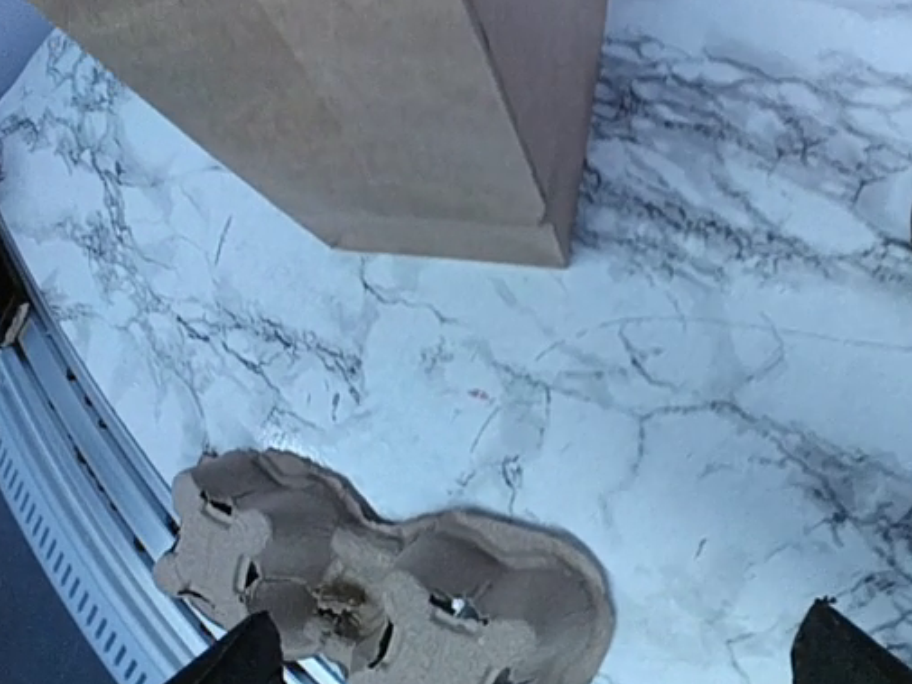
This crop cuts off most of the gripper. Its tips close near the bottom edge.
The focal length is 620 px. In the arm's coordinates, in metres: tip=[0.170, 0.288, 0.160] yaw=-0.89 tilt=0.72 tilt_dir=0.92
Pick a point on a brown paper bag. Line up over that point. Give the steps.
Brown paper bag: pixel (389, 67)
Spot straight below the gripper: (611, 558)
Gap right in the image ~ -0.037 m
Gap up in the image ~ 0.127 m
Image right, in the arm's axes = (cos(yaw), sin(yaw)) = (cos(-0.89), sin(-0.89)) = (0.629, -0.777)
Image up, in the arm's axes = (-sin(yaw), cos(yaw)) = (0.777, 0.629)
Move = gap right * image right + gap up * image up = -0.037 * (0.629, -0.777) + 0.127 * (0.777, 0.629) = (0.075, 0.109) m
New position = tip + move = (0.170, 0.288) + (0.075, 0.109) = (0.245, 0.397) m
Length of the move = sqrt(0.075**2 + 0.109**2) = 0.132 m
Lined up already (within 0.02 m)? 0.132 >= 0.02, so no
